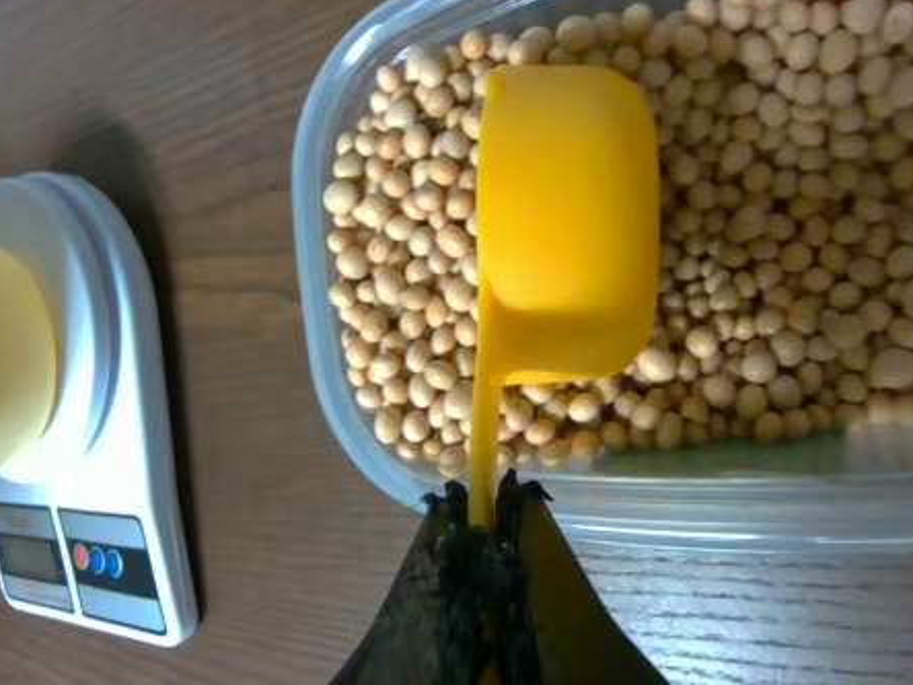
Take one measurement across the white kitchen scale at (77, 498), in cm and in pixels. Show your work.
Physical size ~ 21.6 cm
Edge pixels: (36, 173), (98, 627)
Size in the image = sqrt((98 - 36)**2 + (627 - 173)**2) = 458 px
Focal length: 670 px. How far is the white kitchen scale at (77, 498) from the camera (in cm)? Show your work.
Depth = focal length * physical size / size in the image = 670 * 21.6 / 458 = 31.6 cm
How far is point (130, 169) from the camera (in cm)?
31.5
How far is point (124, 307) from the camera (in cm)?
28.2
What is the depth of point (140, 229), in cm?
31.2
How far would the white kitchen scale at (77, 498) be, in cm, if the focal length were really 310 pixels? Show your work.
Depth = focal length * physical size / size in the image = 310 * 21.6 / 458 = 14.6 cm
